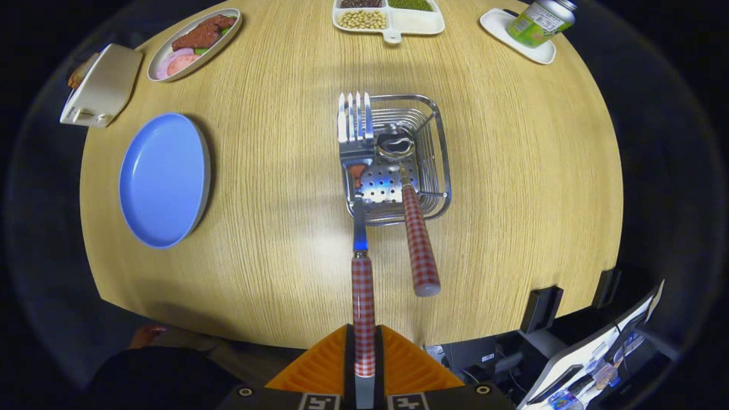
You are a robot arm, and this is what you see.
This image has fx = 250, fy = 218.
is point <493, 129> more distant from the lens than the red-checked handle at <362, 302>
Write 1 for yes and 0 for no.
1
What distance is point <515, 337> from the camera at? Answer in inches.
Depth: 25.1in.
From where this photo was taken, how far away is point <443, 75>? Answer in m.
It's about 0.251m away.
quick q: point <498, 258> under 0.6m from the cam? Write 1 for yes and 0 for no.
1
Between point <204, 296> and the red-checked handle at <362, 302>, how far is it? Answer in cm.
Roughly 29.4cm.
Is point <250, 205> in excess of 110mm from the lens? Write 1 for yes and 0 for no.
1
